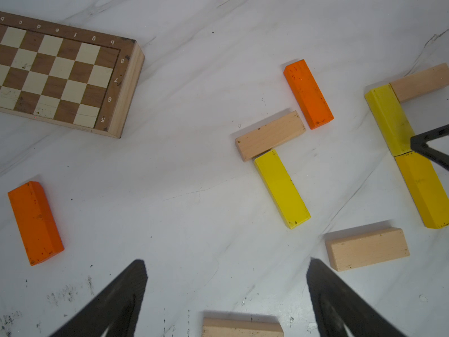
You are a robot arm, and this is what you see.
How far is the beige plank located at (380, 246) beyond where the jaws currently end, along the gripper axis? Reply in plain English. 3.7 inches or so.
The beige plank located at (380, 246) — left of the gripper or not? Reply YES or NO. NO.
Where is the chequered board located at (27, 72) vertically relative to where my hand is pointing, in the wrist camera image? Reply in plain English. The chequered board located at (27, 72) is 3.1 inches up.
Along the approach direction, how far is the chequered board located at (27, 72) past the fingertips? Reply in plain English. It's 7.8 inches.
In the left-right direction, how far is the chequered board located at (27, 72) from the fingers? Reply in plain English. 9.9 inches left, roughly.
Sideways move to line up with the orange block located at (38, 229), please. Reply in plain English. Probably 8.7 inches left.
How much reach is still needed along the approach axis to get level with the orange block located at (38, 229)? Reply in plain English. 4.0 inches more.
